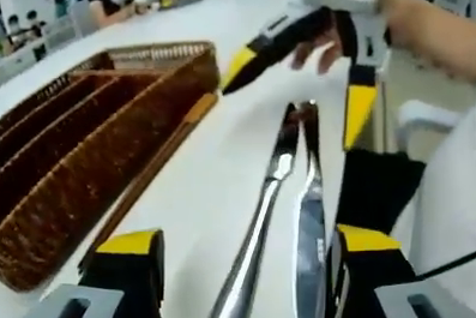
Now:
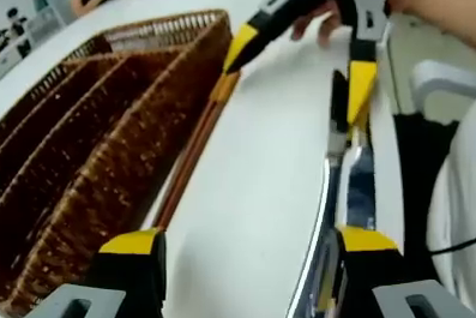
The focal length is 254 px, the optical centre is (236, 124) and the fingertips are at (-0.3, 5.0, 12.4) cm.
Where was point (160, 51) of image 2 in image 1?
[147, 74]
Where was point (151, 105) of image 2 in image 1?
[126, 118]
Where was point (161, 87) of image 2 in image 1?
[136, 104]
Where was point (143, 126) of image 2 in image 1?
[116, 134]
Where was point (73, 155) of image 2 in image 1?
[60, 150]
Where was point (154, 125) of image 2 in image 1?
[127, 135]
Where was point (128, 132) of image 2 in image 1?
[104, 137]
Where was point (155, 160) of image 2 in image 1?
[124, 164]
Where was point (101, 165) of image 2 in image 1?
[76, 158]
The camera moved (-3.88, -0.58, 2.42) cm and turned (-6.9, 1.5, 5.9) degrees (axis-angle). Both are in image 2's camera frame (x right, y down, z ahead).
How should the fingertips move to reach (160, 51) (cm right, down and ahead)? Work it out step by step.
In image 1: (147, 74)
Lens distortion: small
Without the rotation = (147, 74) rotated by (6.9, -1.5, -5.9) degrees = (130, 51)
Parallax in x = 130 - 160 = -30 px
Pixels from centre = 130 - 236 = -106 px
Depth = (focal length * move right - pixels from centre * move ahead) / parallax = (254 * (-3.88) - (-106) * 2.42) / (-30) = (-985.52 - (-256.52)) / (-30) = -729 / (-30) = 24.3 cm
Right of the camera ≈ -7.8 cm
Down from the camera ≈ -7.4 cm
Offset = (right, down, depth) - fingertips = (-7.8, -7.4, 24.3) - (-0.3, 5.0, 12.4) = (-7.5, -12.4, 11.9) cm
If I closed now, would that point be between the fingertips? no
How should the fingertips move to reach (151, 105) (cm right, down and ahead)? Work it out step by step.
In image 1: (126, 118)
Lens distortion: too large to triangulate
Estimated depth ≈ 17.0 cm
Right of the camera ≈ -5.9 cm
Down from the camera ≈ -1.3 cm
Offset = (right, down, depth) - fingertips = (-5.9, -1.3, 17.0) - (-0.3, 5.0, 12.4) = (-5.6, -6.3, 4.6) cm
If I closed now, would that point be between the fingertips? no
